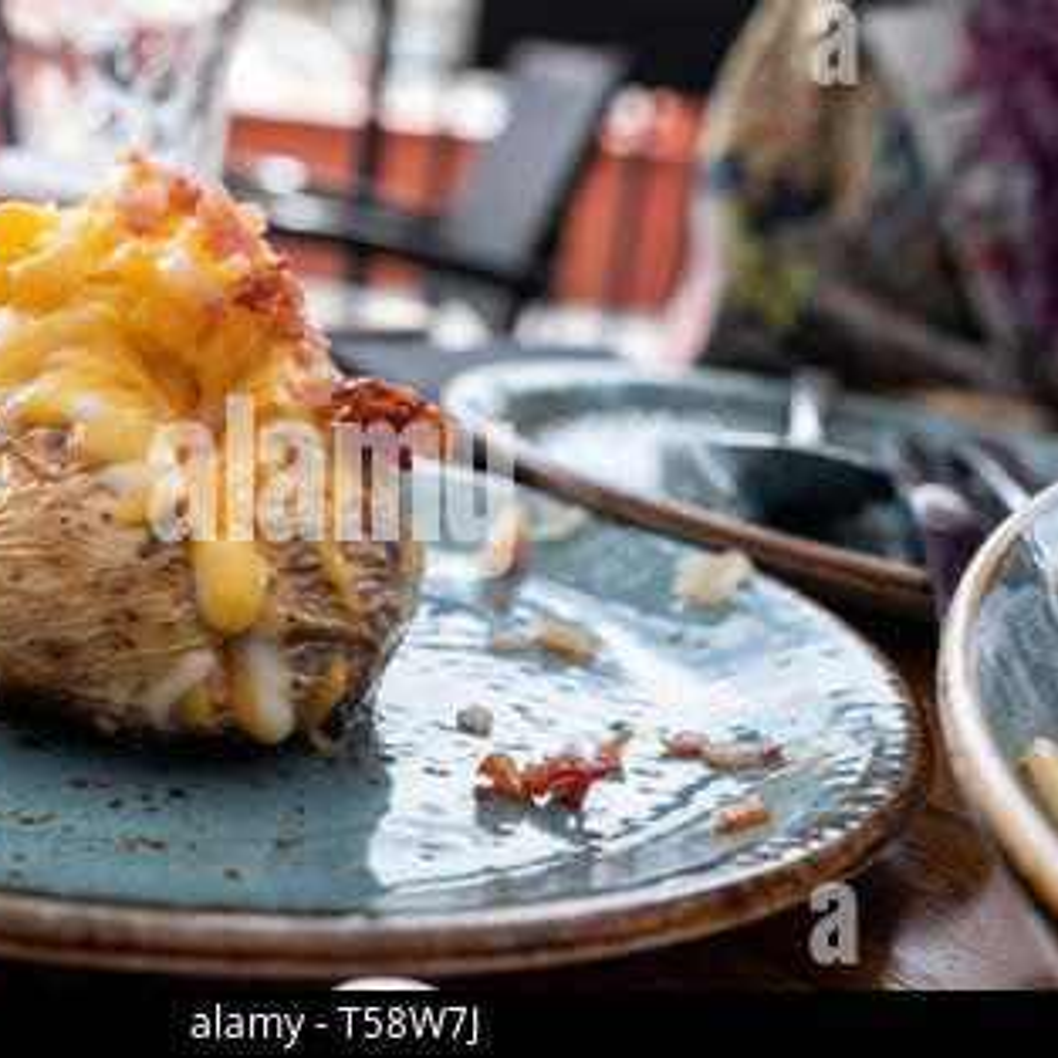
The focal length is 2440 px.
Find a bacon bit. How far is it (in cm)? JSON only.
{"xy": [556, 772], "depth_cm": 39.5}
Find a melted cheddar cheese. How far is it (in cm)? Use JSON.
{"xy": [136, 370], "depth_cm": 41.6}
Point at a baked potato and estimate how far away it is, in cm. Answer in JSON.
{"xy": [82, 471], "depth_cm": 40.2}
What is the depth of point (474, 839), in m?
0.377
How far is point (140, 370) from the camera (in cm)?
41.6
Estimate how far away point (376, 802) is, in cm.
38.7
